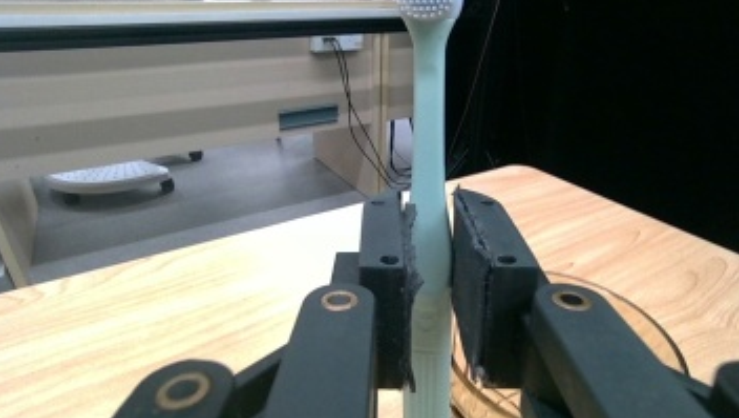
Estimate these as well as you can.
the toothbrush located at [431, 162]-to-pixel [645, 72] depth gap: 0.98 m
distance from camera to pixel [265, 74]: 1.37 m
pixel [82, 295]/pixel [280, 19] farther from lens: pixel [280, 19]
